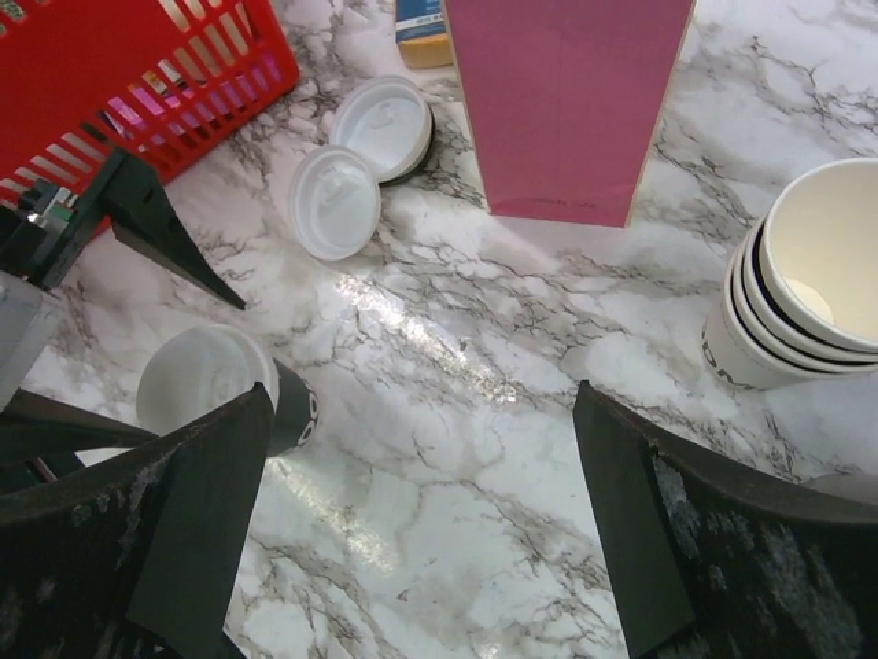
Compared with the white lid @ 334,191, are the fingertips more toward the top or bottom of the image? bottom
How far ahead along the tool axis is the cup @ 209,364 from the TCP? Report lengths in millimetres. around 112 millimetres
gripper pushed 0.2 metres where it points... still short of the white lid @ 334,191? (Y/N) Y
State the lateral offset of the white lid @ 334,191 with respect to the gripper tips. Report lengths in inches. left 3.2 inches
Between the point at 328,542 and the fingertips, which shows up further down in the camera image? the point at 328,542
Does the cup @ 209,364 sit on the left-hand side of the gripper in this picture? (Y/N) Y
